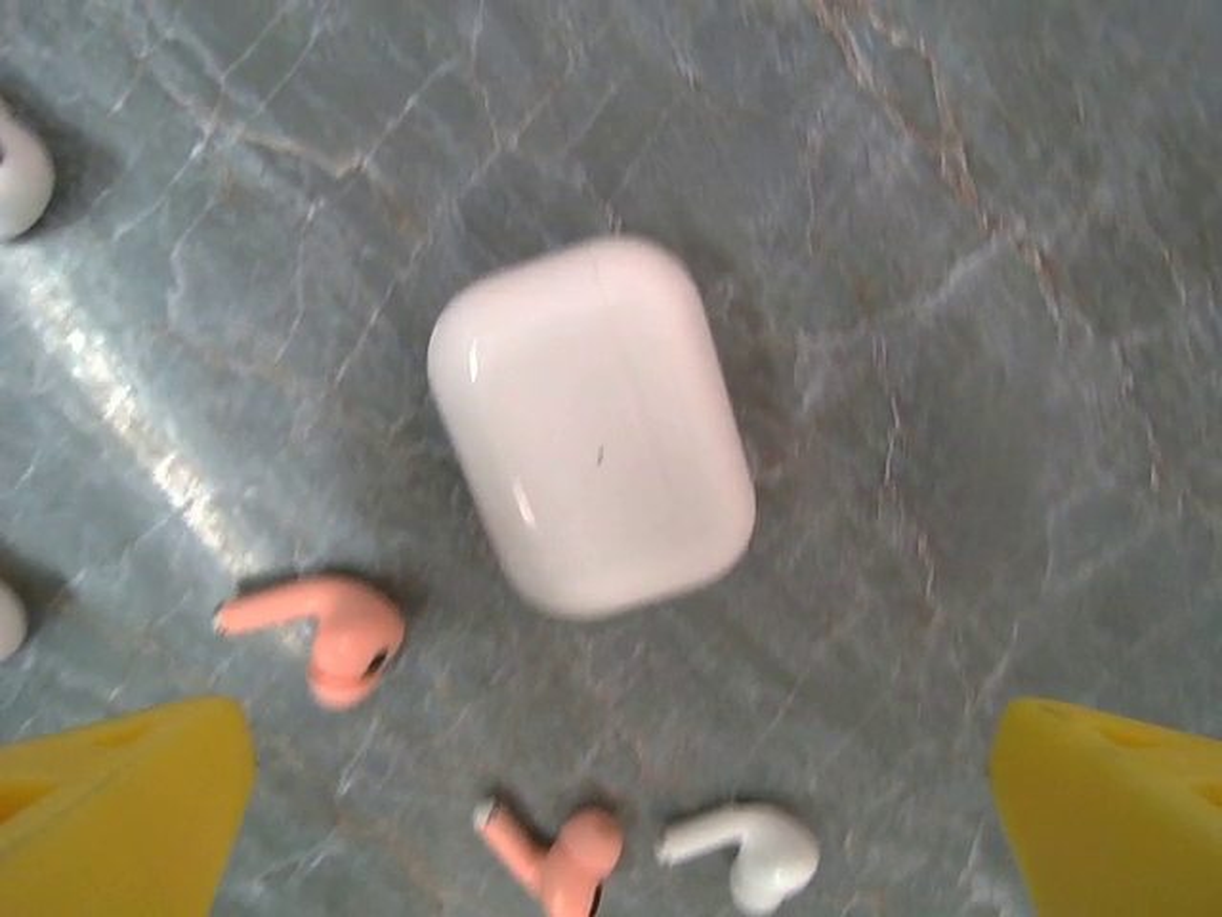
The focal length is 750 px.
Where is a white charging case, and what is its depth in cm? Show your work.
Pixel: (575, 371)
Opposite edges: (538, 261), (651, 599)
Apparent size = √((651 − 538)² + (599 − 261)²) = 356 px
Actual size ≈ 5.7 cm
Distance = focal length × actual size / apparent size = 750 × 5.7 / 356 = 12.0 cm
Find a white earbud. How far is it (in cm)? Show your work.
Pixel: (774, 868)
Opposite edges: (693, 820), (805, 886)
Apparent size = √((805 − 693)² + (886 − 820)²) = 130 px
Actual size ≈ 2.5 cm
Distance = focal length × actual size / apparent size = 750 × 2.5 / 130 = 14.4 cm
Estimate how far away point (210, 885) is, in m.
0.086
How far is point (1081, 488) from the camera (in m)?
0.148
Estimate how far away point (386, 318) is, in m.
0.125
